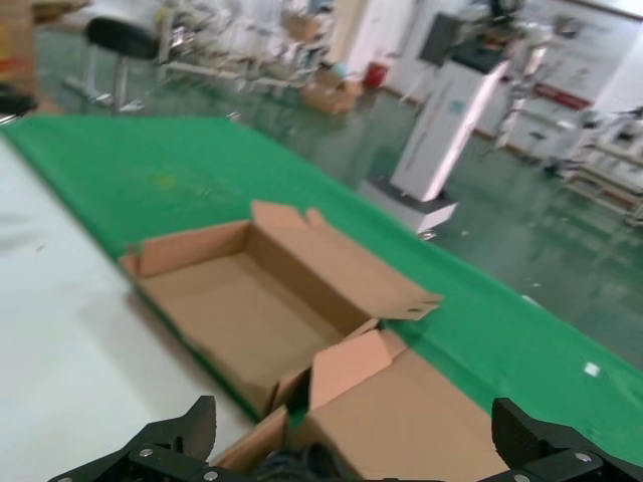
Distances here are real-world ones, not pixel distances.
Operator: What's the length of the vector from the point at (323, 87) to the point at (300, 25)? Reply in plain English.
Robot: 75 cm or so.
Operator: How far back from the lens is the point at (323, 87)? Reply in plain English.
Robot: I'd say 499 cm.
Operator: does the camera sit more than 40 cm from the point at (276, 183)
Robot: yes
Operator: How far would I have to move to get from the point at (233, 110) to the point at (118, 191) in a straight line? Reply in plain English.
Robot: Estimated: 353 cm.
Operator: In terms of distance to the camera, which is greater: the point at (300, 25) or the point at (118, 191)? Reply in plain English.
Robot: It would be the point at (300, 25).
